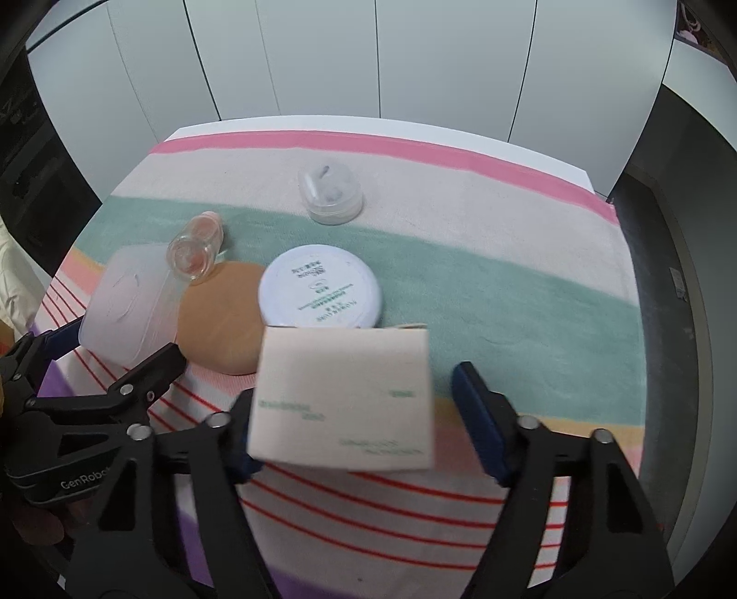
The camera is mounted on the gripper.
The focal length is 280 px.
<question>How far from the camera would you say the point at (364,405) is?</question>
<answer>Around 3.0 in.</answer>
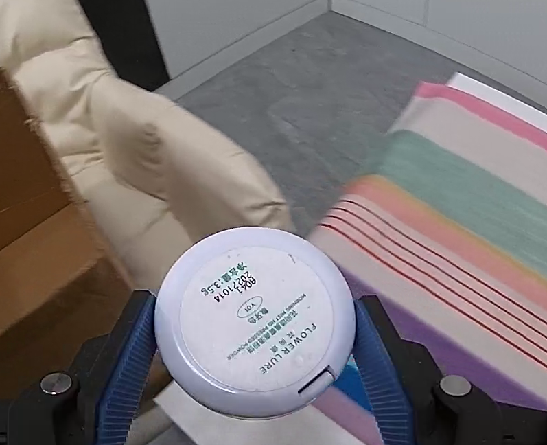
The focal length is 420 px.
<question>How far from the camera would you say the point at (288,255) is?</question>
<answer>Around 4.8 in.</answer>
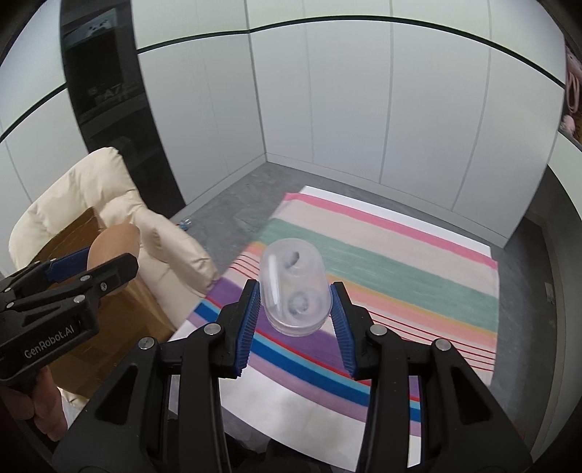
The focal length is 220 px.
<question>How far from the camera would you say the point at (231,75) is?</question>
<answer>Around 44.2 in.</answer>
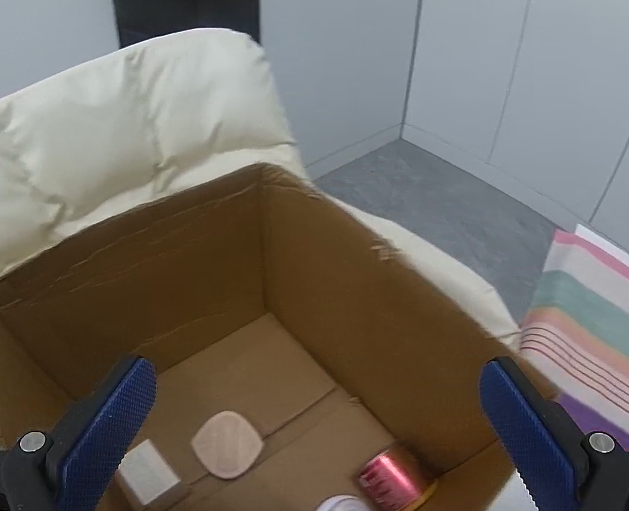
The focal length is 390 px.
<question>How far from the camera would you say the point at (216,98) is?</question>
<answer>Around 17.3 in.</answer>
